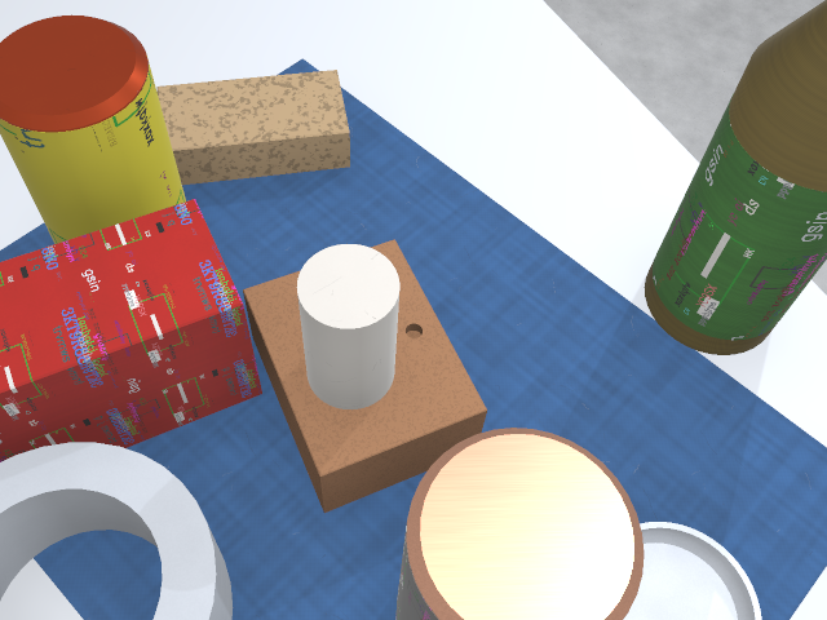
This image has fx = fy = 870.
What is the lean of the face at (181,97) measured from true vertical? 90 degrees
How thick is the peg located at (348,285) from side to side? 37 millimetres
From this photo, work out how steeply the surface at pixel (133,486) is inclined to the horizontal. 0 degrees
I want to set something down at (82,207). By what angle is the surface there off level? 90 degrees
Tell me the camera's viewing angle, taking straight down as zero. 33 degrees
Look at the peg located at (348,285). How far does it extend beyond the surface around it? 65 millimetres
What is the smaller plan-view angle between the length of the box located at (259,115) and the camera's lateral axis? 11 degrees
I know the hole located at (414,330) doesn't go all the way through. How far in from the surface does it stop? 6 millimetres
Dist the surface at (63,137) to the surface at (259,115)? 143 millimetres
